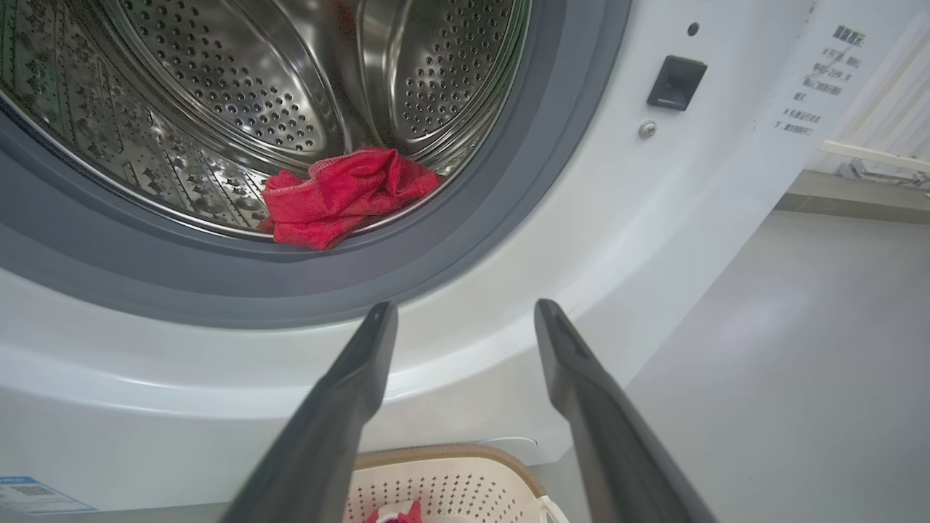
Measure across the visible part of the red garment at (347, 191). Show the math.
True size ≈ 5.1 cm
Edge pixels: (337, 156), (358, 226)
Size in pixels = √((358 − 337)² + (226 − 156)²) = 73 px
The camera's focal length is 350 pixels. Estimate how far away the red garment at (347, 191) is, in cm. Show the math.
Depth = focal length × true size / size in pixels = 350 × 5.1 / 73 = 24.5 cm
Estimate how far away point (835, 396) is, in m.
0.62
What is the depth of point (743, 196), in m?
0.19
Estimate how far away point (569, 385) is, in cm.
7.5
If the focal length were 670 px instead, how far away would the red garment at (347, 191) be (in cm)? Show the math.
Depth = focal length × true size / size in pixels = 670 × 5.1 / 73 = 46.8 cm
